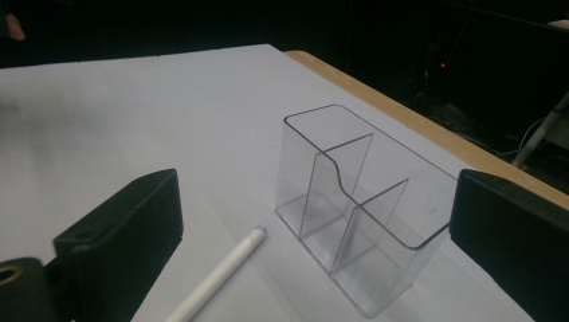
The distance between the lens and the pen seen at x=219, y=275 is 21 centimetres.
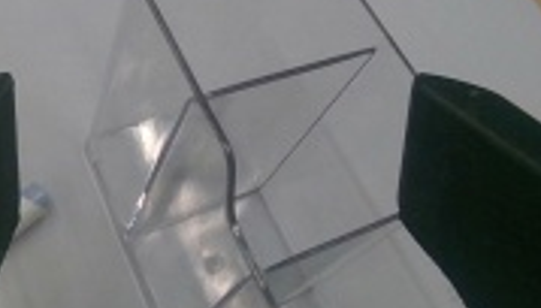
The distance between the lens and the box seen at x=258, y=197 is 27 centimetres.
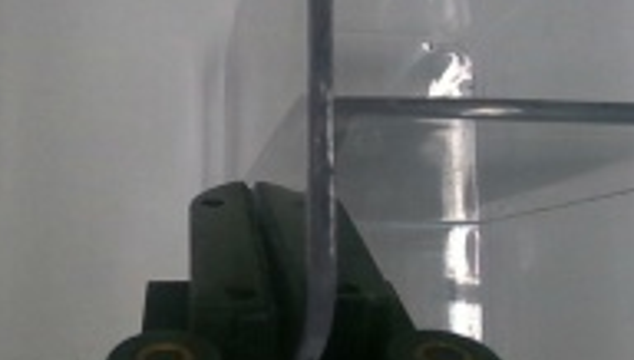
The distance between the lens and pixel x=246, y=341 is 7 centimetres.
